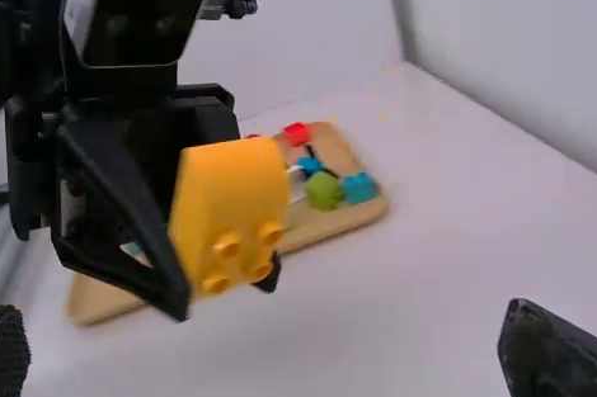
does the gripper's pointing line pass within 20 millimeters of the yellow block at 233,189

Yes

how far do I still have to push forward to be even with the yellow block at 233,189
No need to be exact. Tell me briefly.

About 53 millimeters.

